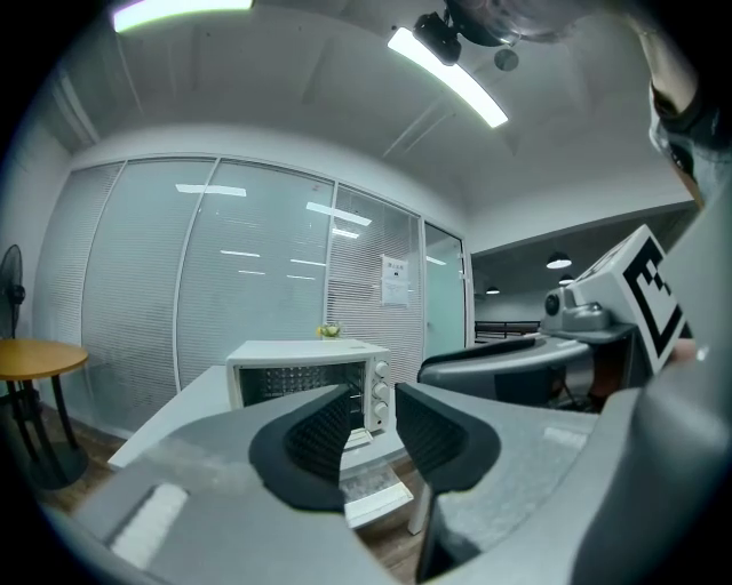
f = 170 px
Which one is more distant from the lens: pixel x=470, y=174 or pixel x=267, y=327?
Pixel x=470, y=174
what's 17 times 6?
102
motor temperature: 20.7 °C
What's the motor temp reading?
The motor temperature is 20.7 °C.
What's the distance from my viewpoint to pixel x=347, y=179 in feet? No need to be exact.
Around 5 ft
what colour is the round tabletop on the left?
Light brown, wood-like
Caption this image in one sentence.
A fisheye view from a gripper facing a small countertop oven in an office-like room with glass partitions.
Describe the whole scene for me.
A gripper with black textured pads points toward a white toaster oven on a white table, with its door open. Behind it is a wall of glass panels with blinds, and a small round wooden table and a fan are on the left. Another gripper-like device with a black and white marker block is on the right, near a person's arm.
